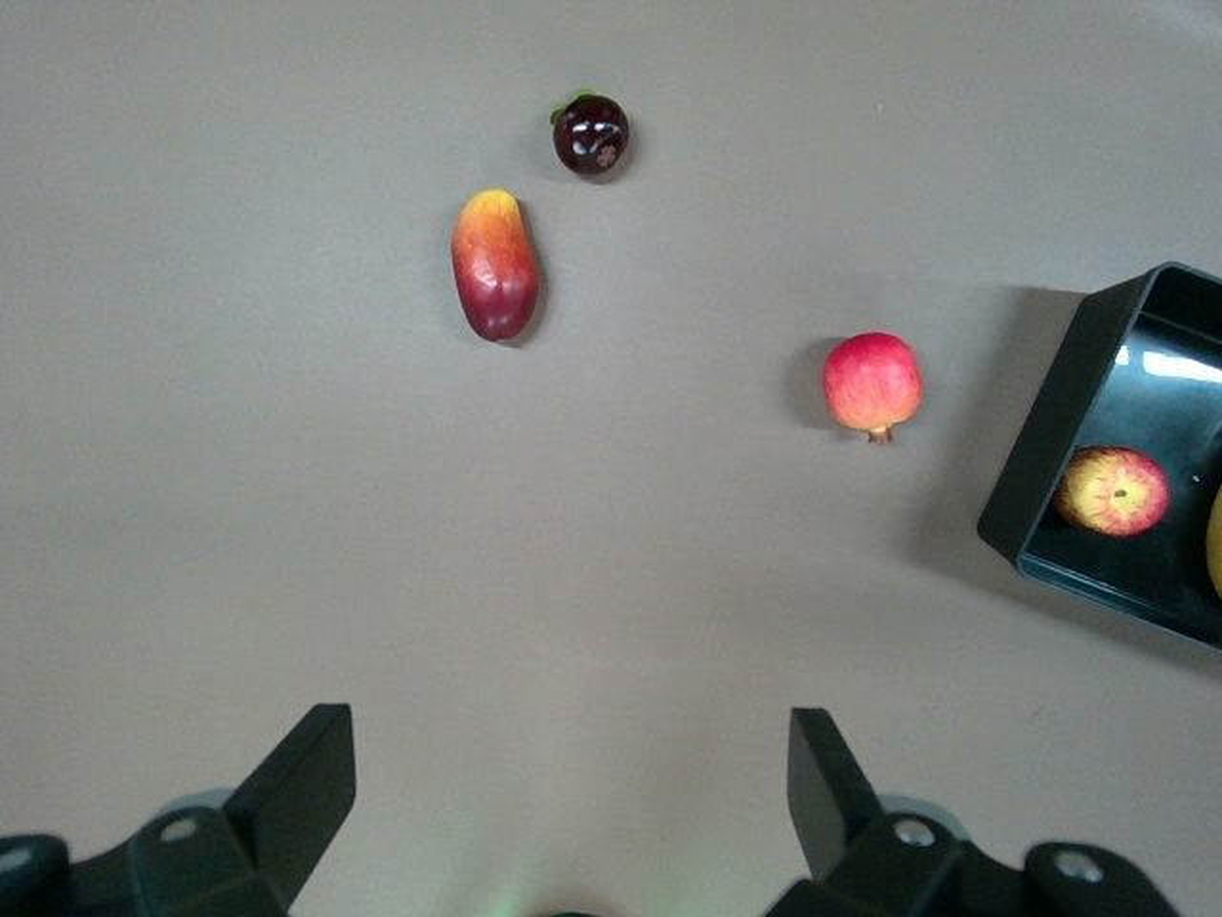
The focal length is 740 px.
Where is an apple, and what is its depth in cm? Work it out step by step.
Pixel: (1114, 491)
Endpoints: (1101, 532), (1128, 450)
Span in pixels = √((1128 − 1101)² + (532 − 450)²) = 86 px
Actual span ≈ 6.5 cm
Depth = focal length × actual span ÷ span in pixels = 740 × 6.5 ÷ 86 = 55.9 cm
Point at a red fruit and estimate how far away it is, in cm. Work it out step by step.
Pixel: (871, 377)
Endpoints: (823, 387), (921, 387)
Span in pixels = 921 − 823 = 98 px
Actual span ≈ 7.3 cm
Depth = focal length × actual span ÷ span in pixels = 740 × 7.3 ÷ 98 = 55.1 cm
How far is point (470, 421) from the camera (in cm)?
66.4
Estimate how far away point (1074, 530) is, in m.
0.631
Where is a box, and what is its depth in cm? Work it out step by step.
Pixel: (1135, 377)
Endpoints: (1099, 291), (1099, 602)
Span in pixels = 602 − 291 = 311 px
Actual span ≈ 26.2 cm
Depth = focal length × actual span ÷ span in pixels = 740 × 26.2 ÷ 311 = 62.3 cm
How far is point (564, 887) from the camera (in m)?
0.713
